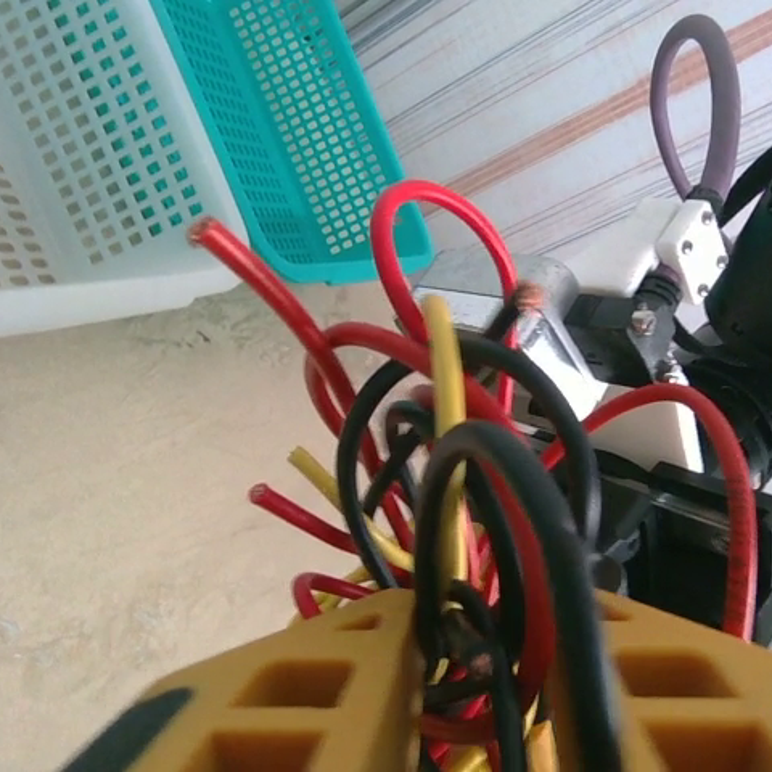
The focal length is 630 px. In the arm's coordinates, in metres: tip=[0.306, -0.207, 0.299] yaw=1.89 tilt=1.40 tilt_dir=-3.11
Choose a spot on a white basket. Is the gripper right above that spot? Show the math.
White basket: at (90, 168)
Going straight down, the gripper lands: left of the image
Offset right in the image ≈ -0.053 m, ignoring height (the point only appears right of the landing spot because of the viewpoint)
Offset up in the image ≈ 0.298 m
Image right, in the arm's axes = (cos(yaw), sin(yaw)) = (cos(1.89), sin(1.89)) = (-0.314, 0.949)
Image up, in the arm's axes = (-sin(yaw), cos(yaw)) = (-0.949, -0.314)
Move = offset right × image right + offset up × image up = -0.053 × (-0.314, 0.949) + 0.298 × (-0.949, -0.314) = (-0.266, -0.144) m
New position = tip + move = (0.306, -0.207) + (-0.266, -0.144) = (0.040, -0.351) m
Distance to move = √((-0.266)² + (-0.144)²) = 0.302 m
Lined up (within 0.02 m)? 0.302 ≥ 0.02, so no
